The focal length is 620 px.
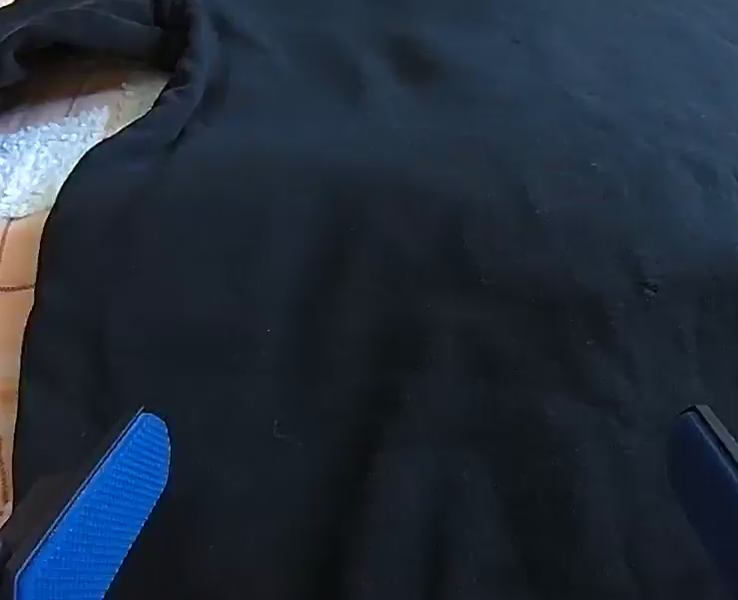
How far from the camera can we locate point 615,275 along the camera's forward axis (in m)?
0.176

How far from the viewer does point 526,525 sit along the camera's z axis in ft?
0.504

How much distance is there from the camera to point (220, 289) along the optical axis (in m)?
0.172

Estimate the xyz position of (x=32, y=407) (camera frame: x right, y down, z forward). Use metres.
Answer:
(-0.097, 0.032, 0.157)

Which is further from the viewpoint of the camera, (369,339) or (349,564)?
(369,339)

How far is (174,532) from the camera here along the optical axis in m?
0.148

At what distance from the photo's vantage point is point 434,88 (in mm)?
233

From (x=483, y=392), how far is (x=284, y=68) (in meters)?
0.153

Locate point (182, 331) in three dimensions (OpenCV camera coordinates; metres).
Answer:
(-0.052, 0.009, 0.167)

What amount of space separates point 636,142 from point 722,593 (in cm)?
16.4

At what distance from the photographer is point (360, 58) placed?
0.244 metres

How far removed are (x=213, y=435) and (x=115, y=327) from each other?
1.64 inches

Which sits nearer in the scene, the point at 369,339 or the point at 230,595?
the point at 230,595

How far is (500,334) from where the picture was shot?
17.0cm

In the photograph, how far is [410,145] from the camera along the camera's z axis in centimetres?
20.3

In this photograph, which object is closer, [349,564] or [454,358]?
[349,564]

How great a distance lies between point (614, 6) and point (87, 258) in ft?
0.924

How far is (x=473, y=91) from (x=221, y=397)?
152mm

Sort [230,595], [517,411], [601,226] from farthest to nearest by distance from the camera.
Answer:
[601,226] > [517,411] > [230,595]

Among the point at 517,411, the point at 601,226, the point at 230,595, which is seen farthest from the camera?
the point at 601,226

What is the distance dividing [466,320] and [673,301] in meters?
0.067

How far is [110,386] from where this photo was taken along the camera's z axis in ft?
0.524

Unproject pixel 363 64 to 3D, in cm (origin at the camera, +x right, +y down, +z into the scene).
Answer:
(-0.3, -9.7, 24.2)
